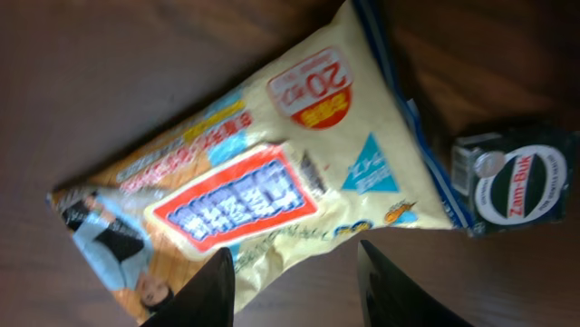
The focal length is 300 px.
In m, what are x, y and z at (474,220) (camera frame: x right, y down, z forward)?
(0.121, 0.038, 0.190)

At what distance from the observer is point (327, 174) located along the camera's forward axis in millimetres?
154

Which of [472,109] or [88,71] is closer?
[88,71]

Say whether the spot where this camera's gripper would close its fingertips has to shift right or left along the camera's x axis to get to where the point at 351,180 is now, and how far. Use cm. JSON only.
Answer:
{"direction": "right", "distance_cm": 3.4}

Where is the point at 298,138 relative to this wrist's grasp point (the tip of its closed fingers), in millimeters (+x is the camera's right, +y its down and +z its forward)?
(6, -47, 52)

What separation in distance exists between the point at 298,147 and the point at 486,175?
120 millimetres

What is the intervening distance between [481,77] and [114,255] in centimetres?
24.9

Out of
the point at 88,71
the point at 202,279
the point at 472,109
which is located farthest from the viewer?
the point at 472,109

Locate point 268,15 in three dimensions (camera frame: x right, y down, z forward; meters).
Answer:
(-0.010, -0.080, 0.160)

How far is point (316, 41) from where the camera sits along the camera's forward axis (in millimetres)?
140

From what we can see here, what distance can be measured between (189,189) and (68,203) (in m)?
0.08

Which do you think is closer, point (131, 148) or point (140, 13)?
point (140, 13)

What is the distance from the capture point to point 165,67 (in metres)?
0.17

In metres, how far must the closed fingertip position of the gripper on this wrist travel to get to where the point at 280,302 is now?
0.16

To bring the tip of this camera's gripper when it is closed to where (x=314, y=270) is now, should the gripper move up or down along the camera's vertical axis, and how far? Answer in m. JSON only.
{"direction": "down", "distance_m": 0.048}

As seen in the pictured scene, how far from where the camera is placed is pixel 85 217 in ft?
0.56

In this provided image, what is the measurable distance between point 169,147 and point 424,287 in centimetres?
22.4

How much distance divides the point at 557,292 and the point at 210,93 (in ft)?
1.07

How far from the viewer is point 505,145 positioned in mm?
175

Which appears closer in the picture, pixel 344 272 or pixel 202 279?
pixel 202 279

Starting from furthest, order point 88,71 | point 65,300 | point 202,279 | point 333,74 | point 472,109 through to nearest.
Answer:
point 65,300
point 472,109
point 88,71
point 333,74
point 202,279

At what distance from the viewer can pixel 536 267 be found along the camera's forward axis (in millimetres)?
239

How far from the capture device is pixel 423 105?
0.18 meters

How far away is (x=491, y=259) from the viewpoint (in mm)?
233

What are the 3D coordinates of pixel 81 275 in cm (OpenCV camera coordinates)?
(-15.3, 8.4, 21.6)

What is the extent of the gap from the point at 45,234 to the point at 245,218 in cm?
15.1

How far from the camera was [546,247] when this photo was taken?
0.23 m
